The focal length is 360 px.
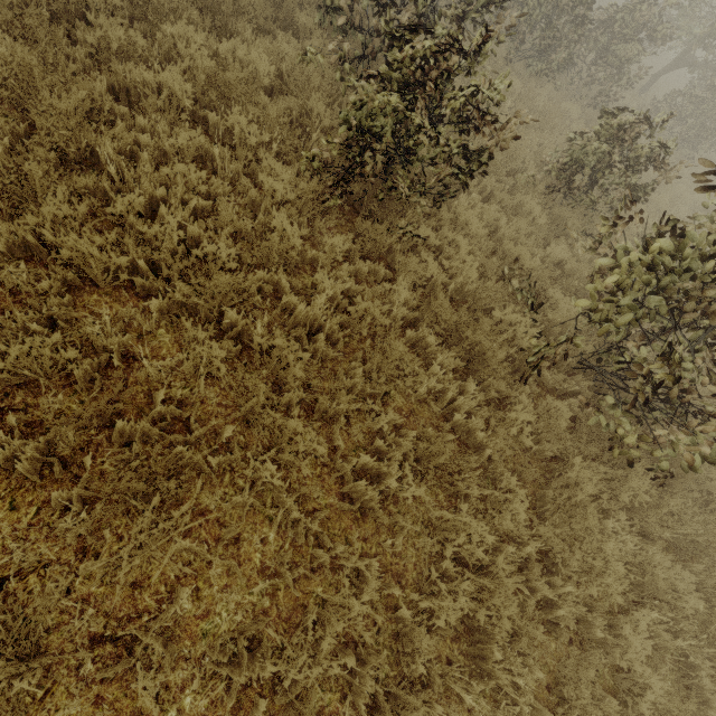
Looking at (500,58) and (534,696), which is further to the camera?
(500,58)

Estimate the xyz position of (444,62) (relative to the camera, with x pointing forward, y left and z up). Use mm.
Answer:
(3898, -944, 3222)

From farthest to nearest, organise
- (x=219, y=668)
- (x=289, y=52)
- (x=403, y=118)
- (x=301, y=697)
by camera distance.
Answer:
(x=289, y=52) → (x=403, y=118) → (x=301, y=697) → (x=219, y=668)

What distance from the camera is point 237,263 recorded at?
4070 mm

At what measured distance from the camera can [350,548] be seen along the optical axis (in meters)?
3.02

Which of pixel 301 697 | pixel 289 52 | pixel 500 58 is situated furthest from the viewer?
pixel 500 58

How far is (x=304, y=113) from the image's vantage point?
5473 mm

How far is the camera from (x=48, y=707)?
2148 mm

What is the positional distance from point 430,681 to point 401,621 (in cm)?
45

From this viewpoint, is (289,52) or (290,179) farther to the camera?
(289,52)

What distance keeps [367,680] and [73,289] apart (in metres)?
4.04

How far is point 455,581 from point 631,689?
2.37 m

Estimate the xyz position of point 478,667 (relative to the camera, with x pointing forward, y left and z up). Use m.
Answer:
(3.21, -1.08, -2.78)

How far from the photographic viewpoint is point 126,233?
144 inches

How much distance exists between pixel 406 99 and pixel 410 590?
518 centimetres

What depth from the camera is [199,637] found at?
8.40 ft

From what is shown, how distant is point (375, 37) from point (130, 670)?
865 centimetres

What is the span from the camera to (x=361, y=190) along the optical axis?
506 centimetres

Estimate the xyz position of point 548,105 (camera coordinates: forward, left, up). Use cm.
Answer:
(1065, -567, 750)

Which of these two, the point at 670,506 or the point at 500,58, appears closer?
the point at 670,506

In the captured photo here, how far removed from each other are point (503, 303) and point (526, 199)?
2.70 meters

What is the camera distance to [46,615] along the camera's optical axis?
7.57ft

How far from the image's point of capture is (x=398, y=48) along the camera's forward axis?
412 centimetres
